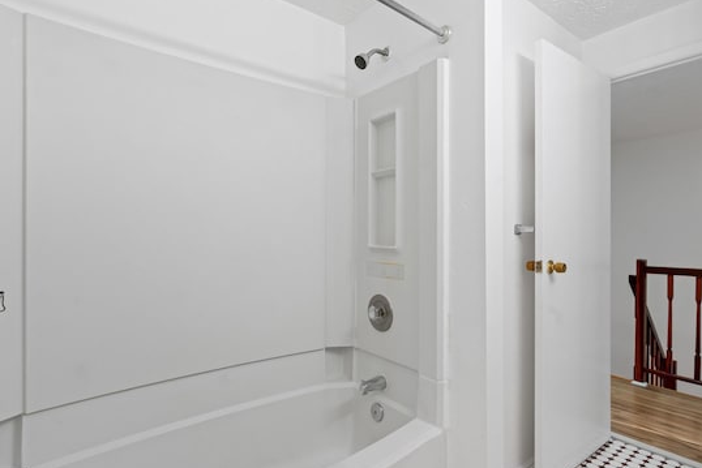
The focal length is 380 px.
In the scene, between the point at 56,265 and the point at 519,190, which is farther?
the point at 519,190

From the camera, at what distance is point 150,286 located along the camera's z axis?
1.48 meters

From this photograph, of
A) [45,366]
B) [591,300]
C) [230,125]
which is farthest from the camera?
[591,300]

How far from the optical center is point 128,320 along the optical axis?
1429 mm

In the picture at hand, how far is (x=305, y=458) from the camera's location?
180 centimetres

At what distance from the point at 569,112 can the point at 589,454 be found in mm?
1676

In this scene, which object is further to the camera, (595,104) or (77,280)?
(595,104)

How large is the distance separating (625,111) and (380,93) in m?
2.85

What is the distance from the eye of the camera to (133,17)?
145 cm

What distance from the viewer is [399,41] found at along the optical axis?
5.66 ft

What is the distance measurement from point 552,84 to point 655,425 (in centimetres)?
197

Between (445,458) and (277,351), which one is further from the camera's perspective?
(277,351)

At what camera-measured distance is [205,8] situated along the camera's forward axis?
5.28 feet

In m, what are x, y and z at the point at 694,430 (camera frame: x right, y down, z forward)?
(1.85, 1.06, 2.09)

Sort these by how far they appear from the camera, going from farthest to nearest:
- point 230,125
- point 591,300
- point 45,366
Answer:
point 591,300, point 230,125, point 45,366

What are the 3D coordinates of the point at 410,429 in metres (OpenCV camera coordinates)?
(0.22, 0.73, 1.47)

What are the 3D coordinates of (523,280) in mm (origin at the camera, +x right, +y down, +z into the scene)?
(830, 223, 1839)

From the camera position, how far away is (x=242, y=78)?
65.8 inches

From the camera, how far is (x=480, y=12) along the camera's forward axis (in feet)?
4.45

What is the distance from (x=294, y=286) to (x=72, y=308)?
0.86m

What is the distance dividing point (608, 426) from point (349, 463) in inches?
64.9

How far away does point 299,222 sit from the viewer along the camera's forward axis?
1870mm

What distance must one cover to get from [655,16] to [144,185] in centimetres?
254
